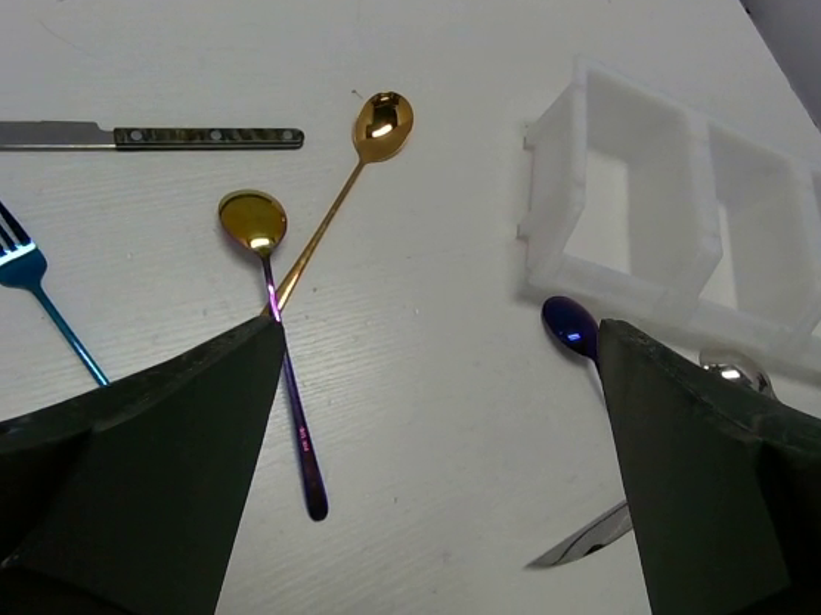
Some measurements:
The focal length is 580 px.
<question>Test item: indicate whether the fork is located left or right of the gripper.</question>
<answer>left</answer>
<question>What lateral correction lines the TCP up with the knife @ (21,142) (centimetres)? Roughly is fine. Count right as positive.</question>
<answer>-25</answer>
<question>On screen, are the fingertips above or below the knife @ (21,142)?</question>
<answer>below</answer>
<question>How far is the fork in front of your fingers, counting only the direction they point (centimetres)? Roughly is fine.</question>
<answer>11</answer>
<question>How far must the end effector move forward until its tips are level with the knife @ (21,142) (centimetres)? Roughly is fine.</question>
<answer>18</answer>
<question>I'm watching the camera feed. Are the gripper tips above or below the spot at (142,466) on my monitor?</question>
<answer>above</answer>
